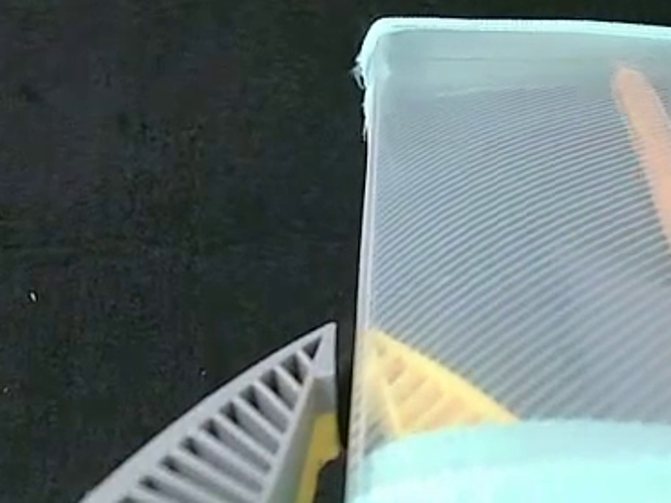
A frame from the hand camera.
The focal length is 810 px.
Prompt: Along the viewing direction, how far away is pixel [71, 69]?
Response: 33.8 cm

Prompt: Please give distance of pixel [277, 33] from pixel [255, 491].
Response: 24.8 cm

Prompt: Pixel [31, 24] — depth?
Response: 35.0 cm

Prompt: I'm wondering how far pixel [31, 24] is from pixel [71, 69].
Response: 3.1 cm

